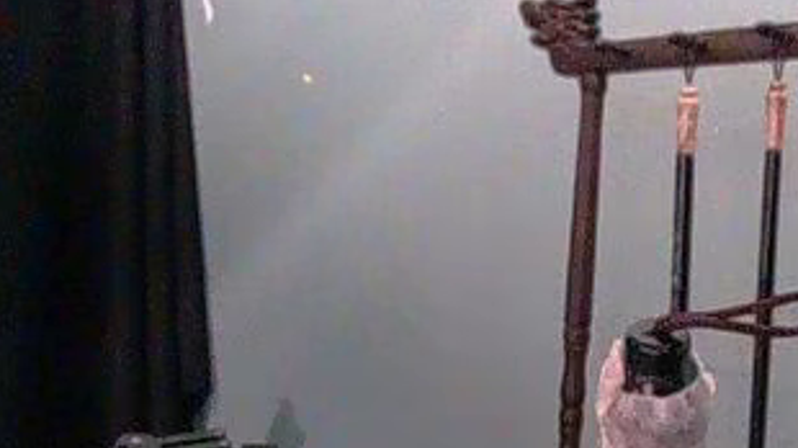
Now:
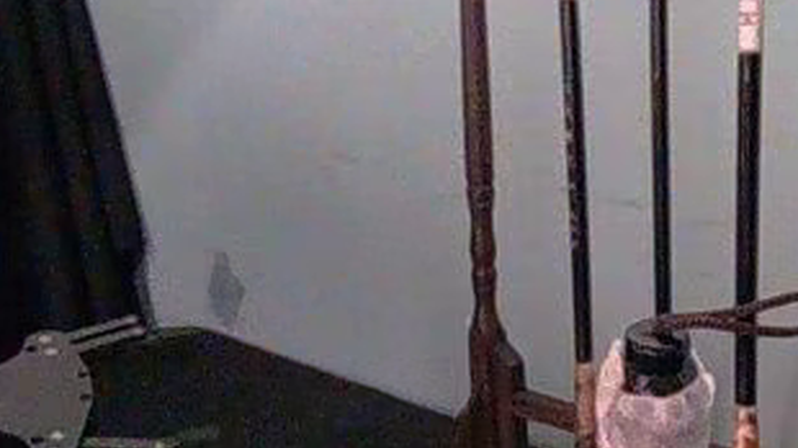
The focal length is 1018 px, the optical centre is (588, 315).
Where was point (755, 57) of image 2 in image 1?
out of view
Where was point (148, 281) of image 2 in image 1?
[208, 428]
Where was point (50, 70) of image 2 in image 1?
[152, 218]
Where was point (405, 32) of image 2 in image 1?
[502, 198]
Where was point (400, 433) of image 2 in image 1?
out of view
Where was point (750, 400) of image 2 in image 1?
out of view
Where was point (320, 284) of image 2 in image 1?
[384, 438]
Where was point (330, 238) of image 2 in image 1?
[401, 392]
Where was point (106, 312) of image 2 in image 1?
out of view
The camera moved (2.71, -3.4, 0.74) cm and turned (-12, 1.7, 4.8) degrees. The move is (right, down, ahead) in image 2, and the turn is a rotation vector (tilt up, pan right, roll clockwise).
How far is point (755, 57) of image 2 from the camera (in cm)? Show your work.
Same point in image 1: out of view, so can't triangulate
Estimated depth ~ 35.9 cm
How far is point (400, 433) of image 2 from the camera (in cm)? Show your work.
Same point in image 1: out of view, so can't triangulate
Estimated depth ~ 72.6 cm
